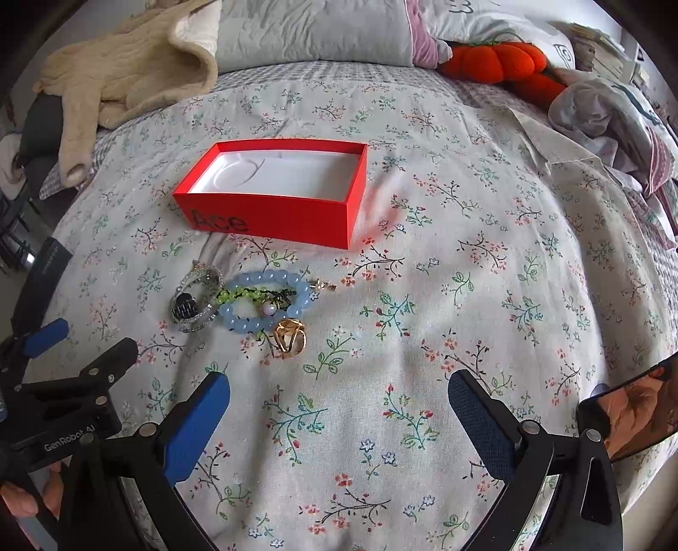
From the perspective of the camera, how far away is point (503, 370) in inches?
6.84

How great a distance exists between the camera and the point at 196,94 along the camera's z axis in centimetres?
36.7

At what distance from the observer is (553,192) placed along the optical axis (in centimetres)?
28.7

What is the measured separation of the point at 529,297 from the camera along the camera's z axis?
0.663 feet

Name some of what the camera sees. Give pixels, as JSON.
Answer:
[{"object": "phone", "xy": [626, 415]}]

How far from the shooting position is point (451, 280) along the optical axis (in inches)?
8.31

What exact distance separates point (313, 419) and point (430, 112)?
474mm

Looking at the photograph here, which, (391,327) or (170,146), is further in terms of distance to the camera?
(170,146)

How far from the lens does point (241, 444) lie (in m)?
0.152

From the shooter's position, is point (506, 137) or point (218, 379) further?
point (506, 137)

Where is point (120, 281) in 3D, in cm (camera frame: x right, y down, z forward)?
(-26.2, -2.0, 23.0)

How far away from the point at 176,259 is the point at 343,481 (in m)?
0.259

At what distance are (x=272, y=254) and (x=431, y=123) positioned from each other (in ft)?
1.148

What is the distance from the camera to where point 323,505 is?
13.5 cm

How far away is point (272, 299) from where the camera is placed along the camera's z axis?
8.07 inches

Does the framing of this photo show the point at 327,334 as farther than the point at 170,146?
No

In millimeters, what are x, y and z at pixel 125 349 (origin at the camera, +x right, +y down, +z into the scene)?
(-132, 31, 118)

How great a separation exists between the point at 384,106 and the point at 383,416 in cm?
45.7
